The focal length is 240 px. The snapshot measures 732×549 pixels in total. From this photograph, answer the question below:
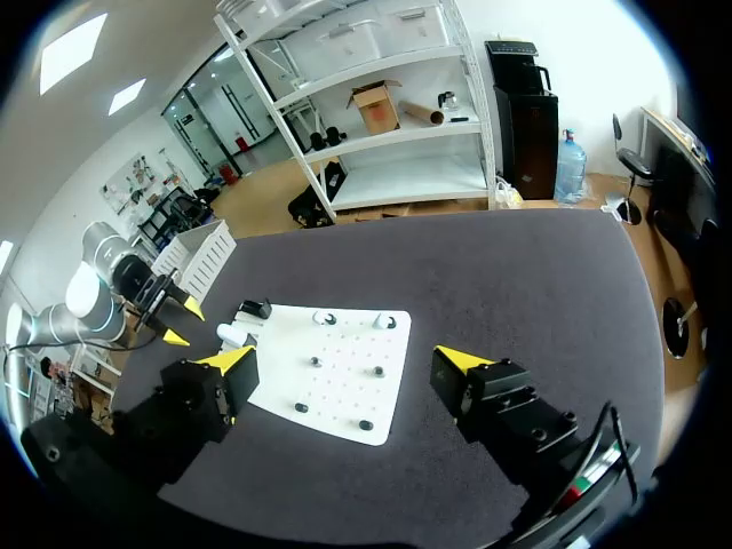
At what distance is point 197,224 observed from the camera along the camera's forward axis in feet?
7.698

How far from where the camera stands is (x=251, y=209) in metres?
2.719

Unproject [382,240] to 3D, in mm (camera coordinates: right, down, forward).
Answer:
(50, -42, 390)

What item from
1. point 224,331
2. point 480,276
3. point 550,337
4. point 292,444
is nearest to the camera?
point 550,337

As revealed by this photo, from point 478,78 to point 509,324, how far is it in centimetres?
113.8

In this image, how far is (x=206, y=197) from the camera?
12.780 ft

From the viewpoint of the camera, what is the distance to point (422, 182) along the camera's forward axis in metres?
1.484

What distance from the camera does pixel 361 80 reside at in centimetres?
127.0

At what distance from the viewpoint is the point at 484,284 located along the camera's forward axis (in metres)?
0.269

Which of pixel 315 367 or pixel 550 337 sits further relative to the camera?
pixel 315 367

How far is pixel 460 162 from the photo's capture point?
1.476 metres

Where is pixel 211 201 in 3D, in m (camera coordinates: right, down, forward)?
(-2.695, -1.244, 3.967)

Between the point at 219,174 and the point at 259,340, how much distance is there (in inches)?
192.33

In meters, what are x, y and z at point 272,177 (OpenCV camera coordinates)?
(-1.141, -1.287, 3.214)

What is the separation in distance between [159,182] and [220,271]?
453.8cm

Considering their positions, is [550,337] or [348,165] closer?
[550,337]

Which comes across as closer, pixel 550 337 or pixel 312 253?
pixel 550 337

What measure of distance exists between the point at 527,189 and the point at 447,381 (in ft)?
5.431

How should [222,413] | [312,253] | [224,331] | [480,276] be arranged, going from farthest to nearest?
1. [312,253]
2. [224,331]
3. [480,276]
4. [222,413]

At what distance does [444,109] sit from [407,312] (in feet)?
4.514

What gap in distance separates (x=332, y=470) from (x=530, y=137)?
1.613 m

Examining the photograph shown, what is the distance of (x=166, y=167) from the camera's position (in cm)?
329.4

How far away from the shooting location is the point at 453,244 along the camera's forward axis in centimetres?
32.9
